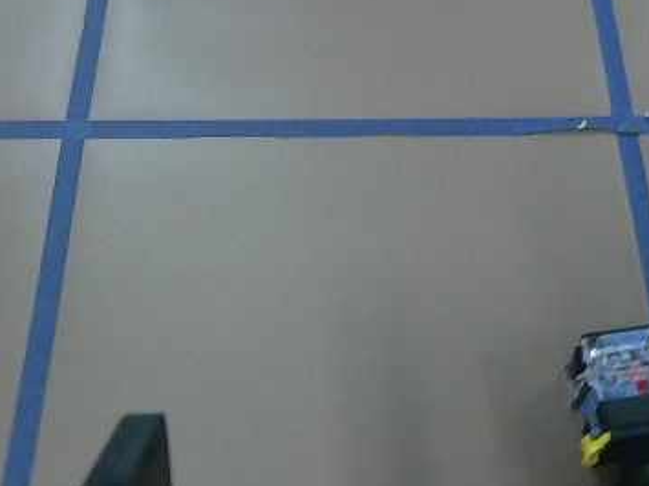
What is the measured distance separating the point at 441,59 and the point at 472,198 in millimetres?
75

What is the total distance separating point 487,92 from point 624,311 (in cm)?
11.6

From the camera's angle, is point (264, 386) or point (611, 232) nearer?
point (264, 386)

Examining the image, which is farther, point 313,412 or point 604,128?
point 604,128

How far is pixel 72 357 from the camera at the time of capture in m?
0.326

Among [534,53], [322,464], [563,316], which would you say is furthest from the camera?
[534,53]

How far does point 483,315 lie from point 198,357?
0.360ft

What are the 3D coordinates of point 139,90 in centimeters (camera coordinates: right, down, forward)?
(-8.3, -6.9, 38.6)

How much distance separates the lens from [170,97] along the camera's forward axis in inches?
15.09

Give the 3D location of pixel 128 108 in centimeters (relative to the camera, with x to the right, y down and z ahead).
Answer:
(-8.6, -5.9, 38.1)

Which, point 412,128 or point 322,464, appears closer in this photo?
point 322,464

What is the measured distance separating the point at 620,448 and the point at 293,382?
11.7 cm

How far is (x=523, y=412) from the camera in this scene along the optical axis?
1.015ft

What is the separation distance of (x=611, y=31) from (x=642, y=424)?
200 millimetres

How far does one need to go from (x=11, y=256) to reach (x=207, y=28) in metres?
0.138

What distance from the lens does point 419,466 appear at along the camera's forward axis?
0.301 meters

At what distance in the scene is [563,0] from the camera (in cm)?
40.3

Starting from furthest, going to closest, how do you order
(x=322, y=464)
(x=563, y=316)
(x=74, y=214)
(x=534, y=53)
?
(x=534, y=53) > (x=74, y=214) > (x=563, y=316) > (x=322, y=464)

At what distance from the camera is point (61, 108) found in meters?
0.382

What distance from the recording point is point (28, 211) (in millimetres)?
358

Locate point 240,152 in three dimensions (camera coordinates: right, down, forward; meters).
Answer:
(-0.036, -0.039, 0.368)

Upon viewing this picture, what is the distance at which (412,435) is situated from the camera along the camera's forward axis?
0.307 m

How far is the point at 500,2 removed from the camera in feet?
1.325
